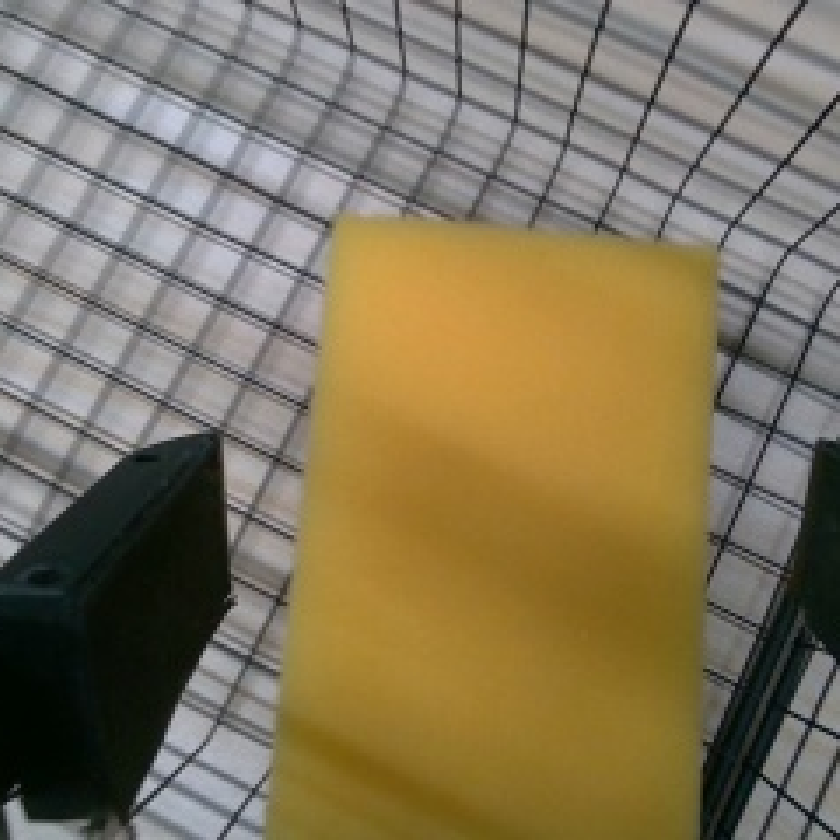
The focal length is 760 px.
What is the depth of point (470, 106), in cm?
17.1
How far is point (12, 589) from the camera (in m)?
0.061
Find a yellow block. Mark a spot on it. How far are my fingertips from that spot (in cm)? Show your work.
Where the fingertips would meet: at (496, 464), depth ≈ 11.2 cm
Yellow block: at (491, 708), depth ≈ 12.1 cm
Ahead = object depth - fingertip depth = 12.1 - 11.2 = 0.9 cm
Right of the fingertips ≈ 0.0 cm
Down from the fingertips ≈ 4.0 cm
Distance = sqrt(ahead^2 + right^2 + down^2) = sqrt(0.9^2 + 0.0^2 + 4.0^2) = 4.1 cm
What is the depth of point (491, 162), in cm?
16.9
